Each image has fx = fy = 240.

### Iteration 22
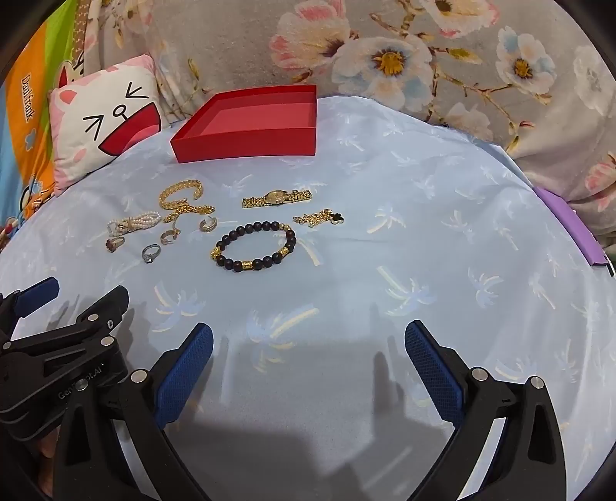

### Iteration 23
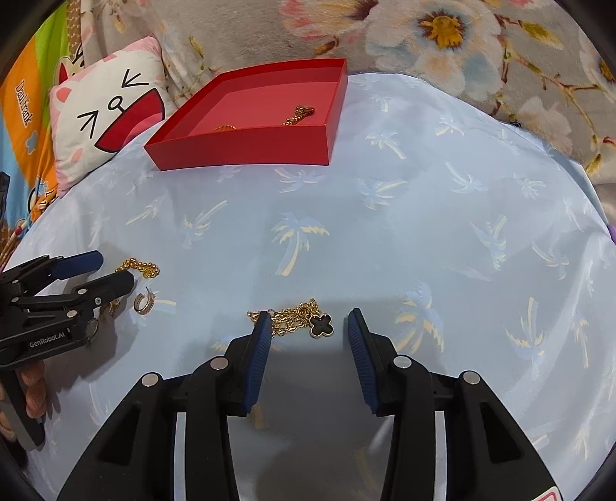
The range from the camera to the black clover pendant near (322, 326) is 5.0 inches.
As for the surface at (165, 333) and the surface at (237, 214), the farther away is the surface at (237, 214).
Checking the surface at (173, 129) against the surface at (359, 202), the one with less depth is the surface at (359, 202).
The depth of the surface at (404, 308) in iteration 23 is 5.1 inches.
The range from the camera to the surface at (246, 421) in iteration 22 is 4.1 inches.
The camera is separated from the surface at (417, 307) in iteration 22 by 6.2 inches.
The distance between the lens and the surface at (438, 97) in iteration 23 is 9.7 inches.
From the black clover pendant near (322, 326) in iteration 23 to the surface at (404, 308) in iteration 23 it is 1.9 inches.
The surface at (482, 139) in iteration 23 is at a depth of 8.2 inches.
